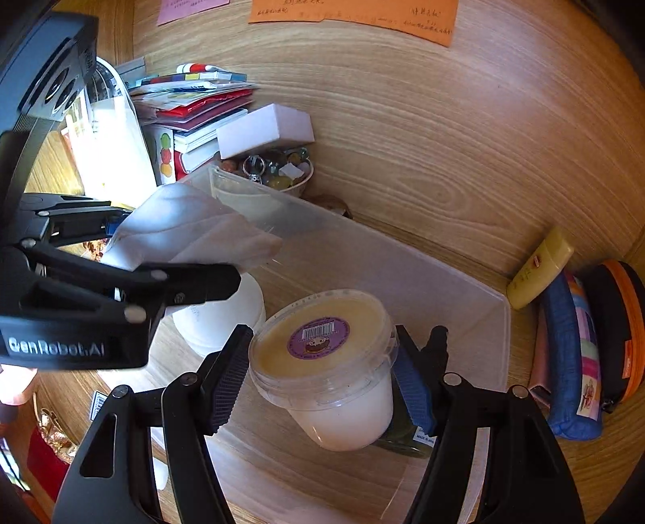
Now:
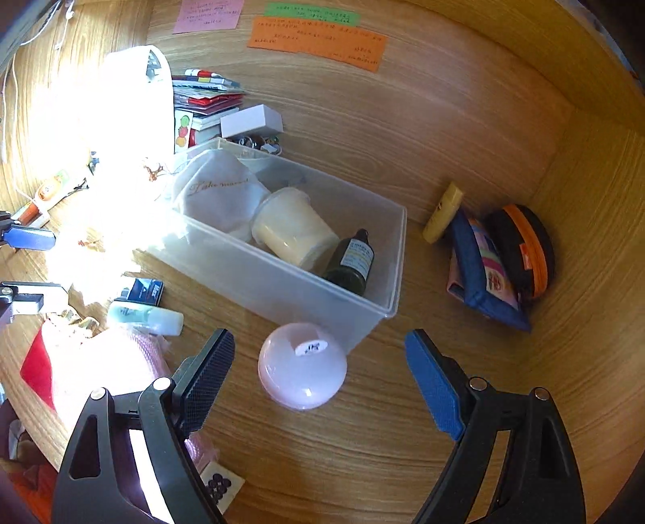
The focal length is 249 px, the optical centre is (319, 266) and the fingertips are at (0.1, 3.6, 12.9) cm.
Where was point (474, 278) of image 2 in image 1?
[568, 398]
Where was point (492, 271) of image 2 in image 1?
[588, 381]
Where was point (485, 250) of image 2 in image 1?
[586, 341]
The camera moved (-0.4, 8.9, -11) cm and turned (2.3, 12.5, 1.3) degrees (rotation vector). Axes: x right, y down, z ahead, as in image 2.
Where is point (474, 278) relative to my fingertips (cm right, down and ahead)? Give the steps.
In image 1: (568, 398)
Lens distortion: too large to triangulate
Estimated depth ≈ 24.3 cm
Right of the camera ≈ 17.6 cm
Down from the camera ≈ 1.3 cm
From the fingertips = (right, down, depth) - fingertips = (17.6, 1.3, 24.3) - (0.1, 3.6, 12.9) = (17.5, -2.3, 11.4) cm
If I closed now, would that point be between the fingertips? no
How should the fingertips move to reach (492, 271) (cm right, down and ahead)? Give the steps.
In image 1: (588, 381)
Lens distortion: too large to triangulate
Estimated depth ≈ 24.3 cm
Right of the camera ≈ 20.6 cm
Down from the camera ≈ 0.6 cm
From the fingertips = (right, down, depth) - fingertips = (20.6, 0.6, 24.3) - (0.1, 3.6, 12.9) = (20.5, -3.0, 11.4) cm
If I closed now, would that point be between the fingertips? no
